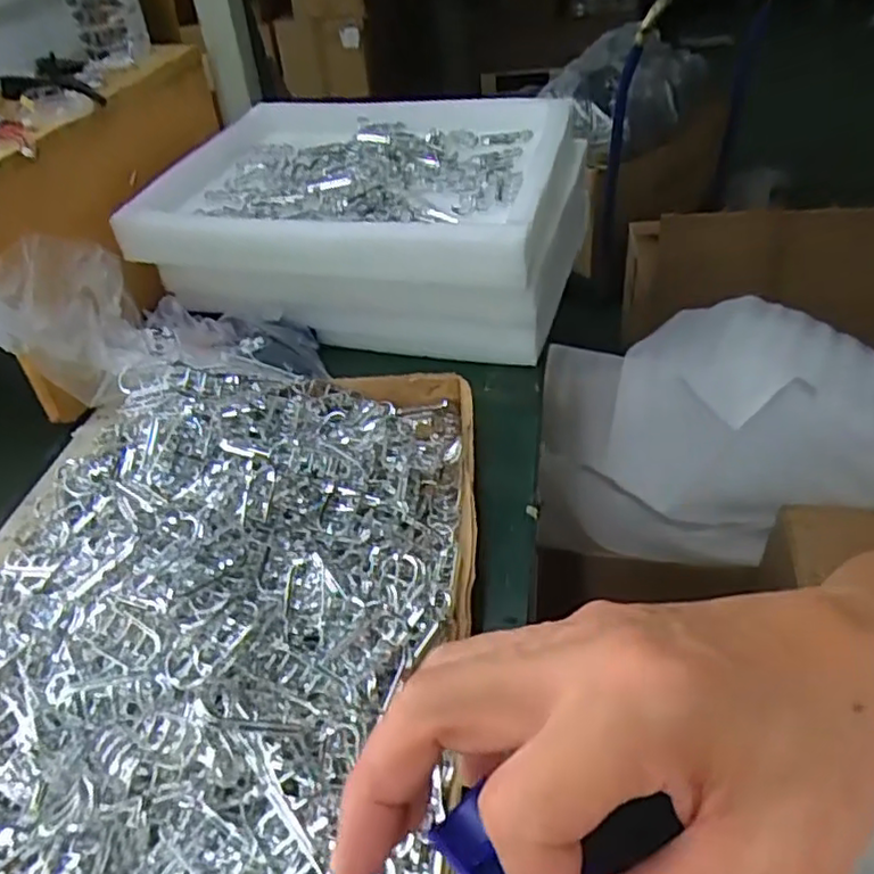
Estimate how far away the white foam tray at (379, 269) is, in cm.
70.2
